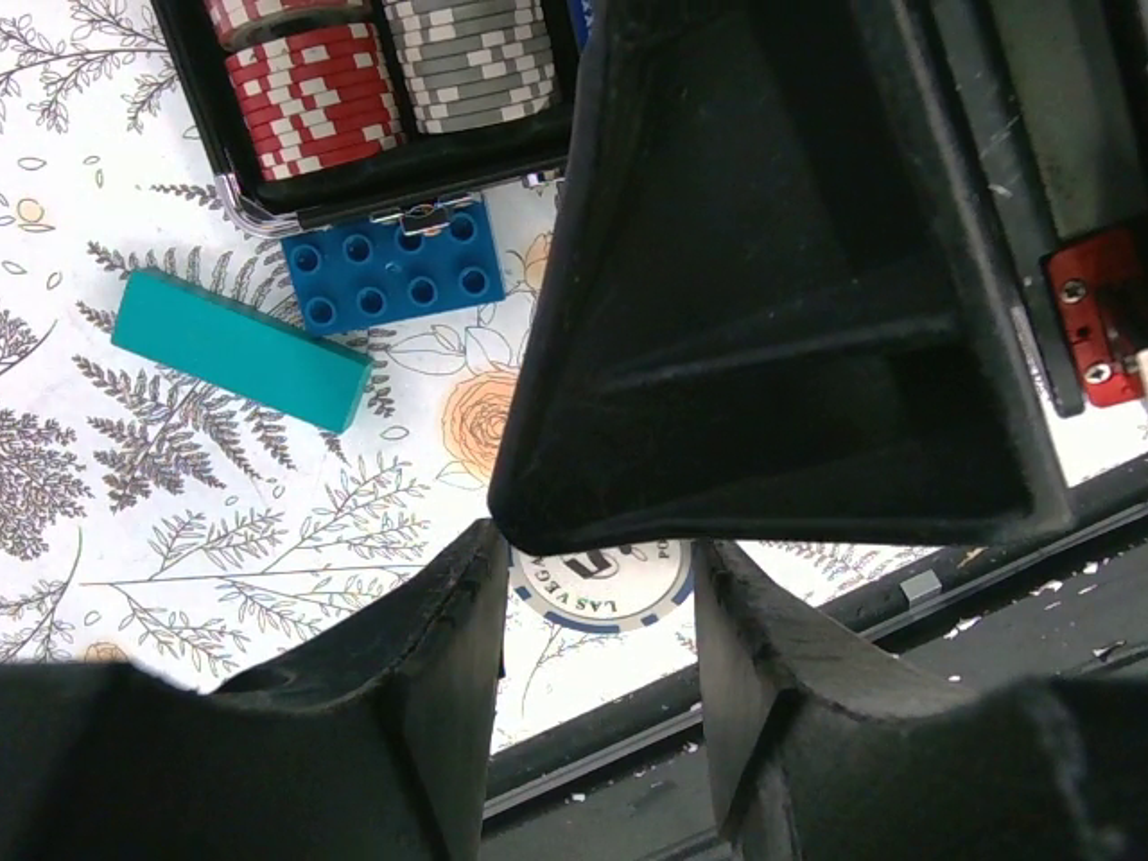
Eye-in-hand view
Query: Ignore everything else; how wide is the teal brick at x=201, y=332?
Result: 0.027 m
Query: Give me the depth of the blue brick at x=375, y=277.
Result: 0.236 m
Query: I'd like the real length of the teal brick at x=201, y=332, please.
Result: 0.076 m
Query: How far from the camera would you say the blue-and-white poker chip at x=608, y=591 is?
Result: 0.280 m
